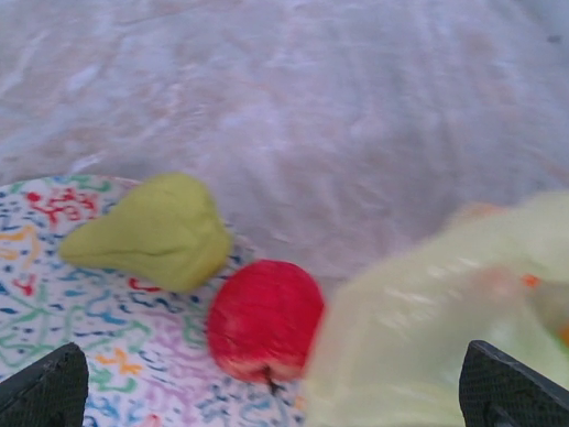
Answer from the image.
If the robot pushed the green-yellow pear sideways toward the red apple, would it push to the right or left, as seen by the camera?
Right
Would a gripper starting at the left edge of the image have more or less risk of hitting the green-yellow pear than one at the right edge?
More
